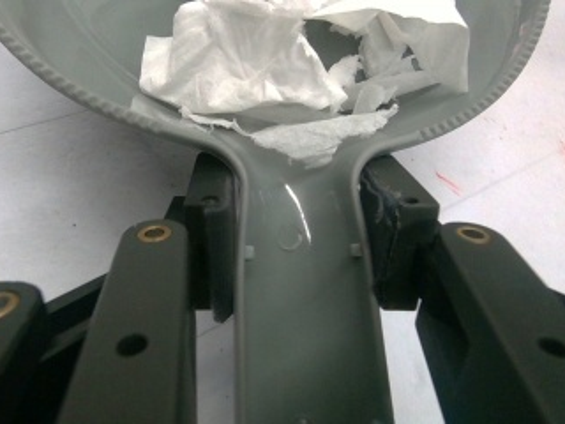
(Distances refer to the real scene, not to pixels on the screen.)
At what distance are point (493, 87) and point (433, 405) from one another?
4.08 inches

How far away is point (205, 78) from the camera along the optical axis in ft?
0.335

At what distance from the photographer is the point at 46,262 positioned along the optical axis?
0.117 meters

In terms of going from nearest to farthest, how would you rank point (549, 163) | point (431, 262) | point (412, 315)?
1. point (431, 262)
2. point (412, 315)
3. point (549, 163)

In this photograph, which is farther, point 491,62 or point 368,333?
point 491,62

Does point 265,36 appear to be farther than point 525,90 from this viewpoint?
No

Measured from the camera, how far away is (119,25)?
10.5cm

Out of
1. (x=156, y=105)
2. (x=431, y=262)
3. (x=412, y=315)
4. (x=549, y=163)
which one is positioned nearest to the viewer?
(x=431, y=262)

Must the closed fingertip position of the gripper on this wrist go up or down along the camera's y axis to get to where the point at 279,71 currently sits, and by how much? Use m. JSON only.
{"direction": "up", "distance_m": 0.034}

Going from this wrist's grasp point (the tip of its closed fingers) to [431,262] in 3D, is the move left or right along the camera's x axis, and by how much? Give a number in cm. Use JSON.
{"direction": "right", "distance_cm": 2.7}

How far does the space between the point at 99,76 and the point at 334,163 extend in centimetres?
6.0

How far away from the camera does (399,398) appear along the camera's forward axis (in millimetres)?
130

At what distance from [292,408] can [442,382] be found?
0.027 meters

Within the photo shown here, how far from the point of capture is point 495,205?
0.171m

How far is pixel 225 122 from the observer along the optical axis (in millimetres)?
100

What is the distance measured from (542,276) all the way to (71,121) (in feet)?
0.646

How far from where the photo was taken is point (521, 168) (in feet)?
0.599

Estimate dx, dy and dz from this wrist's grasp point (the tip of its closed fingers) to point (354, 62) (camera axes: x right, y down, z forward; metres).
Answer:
(0.020, -0.038, 0.002)

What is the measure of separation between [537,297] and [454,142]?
0.136m

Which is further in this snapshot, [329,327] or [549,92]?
[549,92]

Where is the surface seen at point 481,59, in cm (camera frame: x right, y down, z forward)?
(5.4, -4.1, 10.6)

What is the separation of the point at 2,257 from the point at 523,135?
22.4cm

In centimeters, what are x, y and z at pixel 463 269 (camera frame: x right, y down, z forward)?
(2.9, 0.9, 6.2)

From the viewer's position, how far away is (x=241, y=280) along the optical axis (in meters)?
0.076

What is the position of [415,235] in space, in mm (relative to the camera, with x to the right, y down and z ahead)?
(25, 4, 72)

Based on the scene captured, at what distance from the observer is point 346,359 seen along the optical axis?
74 mm

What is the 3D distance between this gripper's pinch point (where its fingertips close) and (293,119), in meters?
0.021
